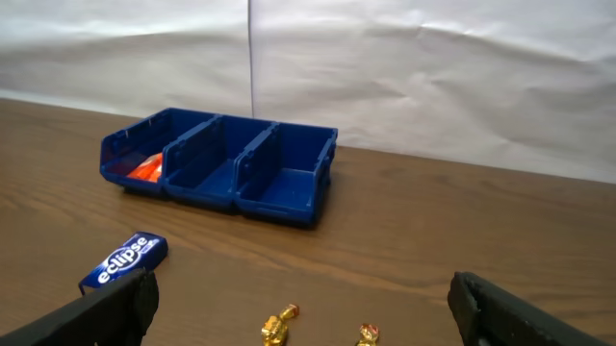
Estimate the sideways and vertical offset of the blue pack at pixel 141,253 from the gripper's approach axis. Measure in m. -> Aligning the claw with the blue pack at pixel 141,253 in gripper coordinates takes 0.165 m left and 0.140 m down.
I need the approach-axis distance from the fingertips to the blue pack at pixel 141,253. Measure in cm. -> 16.0 cm forward.
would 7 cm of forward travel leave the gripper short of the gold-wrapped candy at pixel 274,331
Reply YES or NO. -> YES
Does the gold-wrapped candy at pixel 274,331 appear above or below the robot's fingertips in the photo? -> The gold-wrapped candy at pixel 274,331 appears below the robot's fingertips in the photo.
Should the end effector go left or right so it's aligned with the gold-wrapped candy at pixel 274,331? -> That's left.
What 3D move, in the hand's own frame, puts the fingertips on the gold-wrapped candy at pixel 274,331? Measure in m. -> It's 0.029 m left, 0.165 m down and 0.096 m forward in the gripper's frame.
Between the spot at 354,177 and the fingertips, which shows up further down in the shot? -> The fingertips are further down in the shot.
